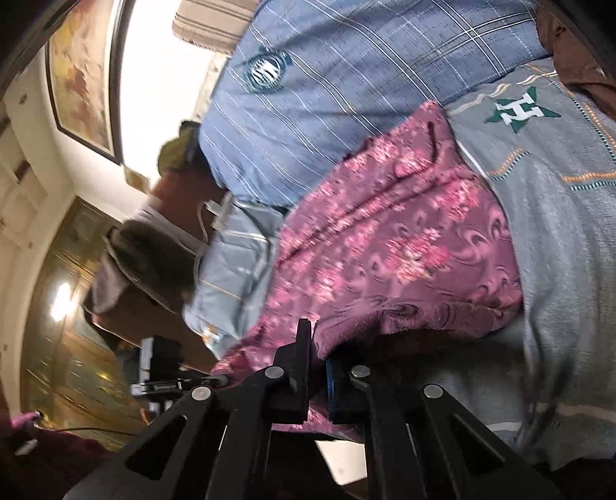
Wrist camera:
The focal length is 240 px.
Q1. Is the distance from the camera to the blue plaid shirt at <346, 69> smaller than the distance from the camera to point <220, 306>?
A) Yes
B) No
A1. A

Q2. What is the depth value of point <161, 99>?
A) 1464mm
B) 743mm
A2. B

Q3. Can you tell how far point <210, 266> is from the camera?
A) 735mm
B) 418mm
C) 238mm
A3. A

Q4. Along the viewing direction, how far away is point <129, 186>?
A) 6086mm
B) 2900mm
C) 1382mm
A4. C

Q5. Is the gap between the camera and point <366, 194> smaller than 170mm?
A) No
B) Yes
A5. A

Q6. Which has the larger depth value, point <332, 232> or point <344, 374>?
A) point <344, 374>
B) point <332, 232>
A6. B

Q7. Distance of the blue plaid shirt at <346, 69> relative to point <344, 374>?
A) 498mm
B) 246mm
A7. A

